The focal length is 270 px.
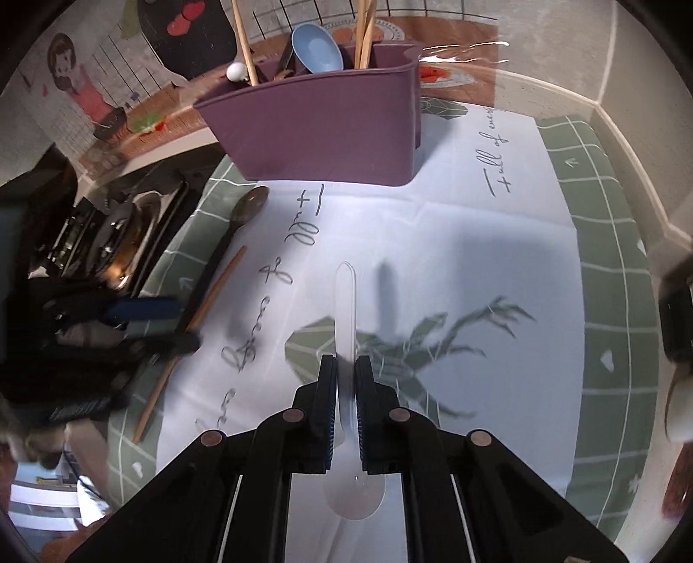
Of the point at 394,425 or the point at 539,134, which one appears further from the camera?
the point at 539,134

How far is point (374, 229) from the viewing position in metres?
0.195

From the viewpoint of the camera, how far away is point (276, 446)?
63 mm

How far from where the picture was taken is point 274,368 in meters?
0.170

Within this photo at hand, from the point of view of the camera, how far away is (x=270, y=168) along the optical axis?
0.739 feet

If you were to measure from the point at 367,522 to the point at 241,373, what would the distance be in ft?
0.430

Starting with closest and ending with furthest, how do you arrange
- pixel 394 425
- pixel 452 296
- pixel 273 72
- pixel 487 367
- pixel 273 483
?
pixel 273 483 → pixel 394 425 → pixel 487 367 → pixel 452 296 → pixel 273 72

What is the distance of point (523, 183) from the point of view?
18.3 cm

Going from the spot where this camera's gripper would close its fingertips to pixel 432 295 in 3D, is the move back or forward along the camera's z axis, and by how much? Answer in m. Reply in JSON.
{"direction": "forward", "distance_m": 0.037}

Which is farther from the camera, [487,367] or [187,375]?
[187,375]

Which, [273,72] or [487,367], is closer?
[487,367]

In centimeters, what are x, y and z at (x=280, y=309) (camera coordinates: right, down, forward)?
(-4.6, 1.1, 18.6)

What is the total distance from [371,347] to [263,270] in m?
0.104

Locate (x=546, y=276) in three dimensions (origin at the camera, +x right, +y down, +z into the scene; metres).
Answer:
(0.143, -0.013, 0.150)

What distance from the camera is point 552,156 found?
0.615ft

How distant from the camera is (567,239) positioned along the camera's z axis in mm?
154

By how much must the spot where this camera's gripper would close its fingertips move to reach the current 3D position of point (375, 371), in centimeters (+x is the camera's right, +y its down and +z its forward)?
(1.7, 1.0, 2.7)

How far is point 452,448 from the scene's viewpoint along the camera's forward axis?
65 mm

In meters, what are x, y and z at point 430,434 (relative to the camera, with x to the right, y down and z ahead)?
(0.024, 0.040, 0.067)

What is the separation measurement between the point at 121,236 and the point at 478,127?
1.407 ft

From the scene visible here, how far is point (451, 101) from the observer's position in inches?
9.58

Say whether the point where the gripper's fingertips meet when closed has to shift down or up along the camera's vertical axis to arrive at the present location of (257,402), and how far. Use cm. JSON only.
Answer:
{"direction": "down", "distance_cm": 3.5}

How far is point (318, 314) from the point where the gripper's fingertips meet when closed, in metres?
0.058

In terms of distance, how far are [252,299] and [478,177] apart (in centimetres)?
21.4

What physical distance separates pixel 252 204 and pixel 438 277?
7.04 inches

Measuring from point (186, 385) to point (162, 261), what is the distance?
0.126m

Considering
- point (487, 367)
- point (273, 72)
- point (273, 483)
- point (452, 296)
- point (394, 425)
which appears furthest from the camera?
point (273, 72)
